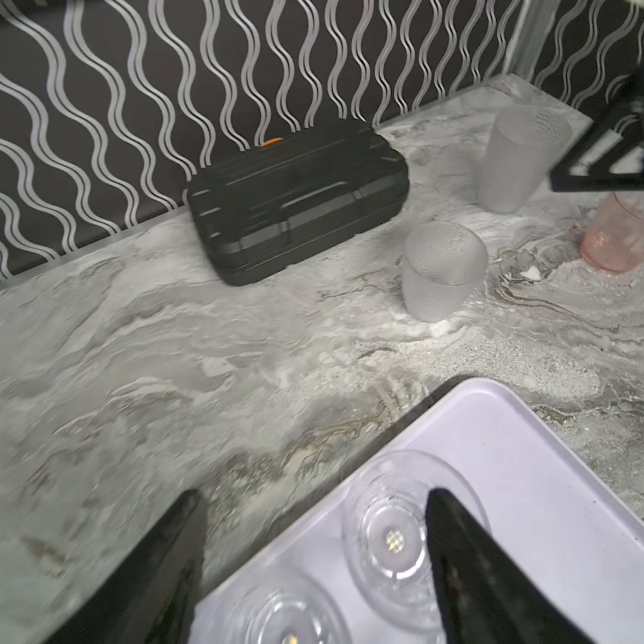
How far off is the pale lilac plastic tray seen at [570, 533] from the fingertips in each gripper direction? No need to be exact. Right 19 centimetres, down 18 centimetres and forward 11 centimetres.
